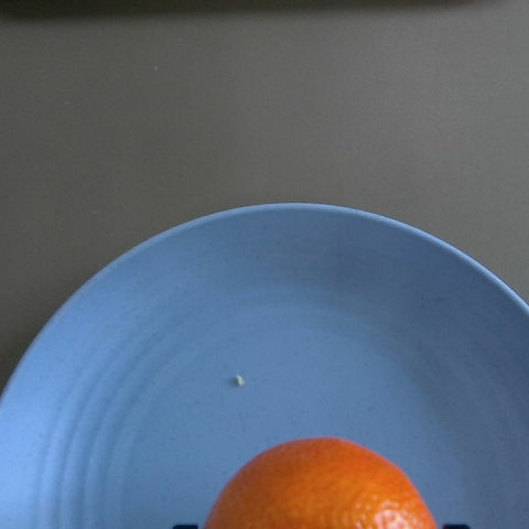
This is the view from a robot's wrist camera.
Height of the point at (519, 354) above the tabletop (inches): 1
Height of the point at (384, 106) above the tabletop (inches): 0
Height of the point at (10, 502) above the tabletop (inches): 1
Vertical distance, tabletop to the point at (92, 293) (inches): 1
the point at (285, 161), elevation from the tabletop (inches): 0
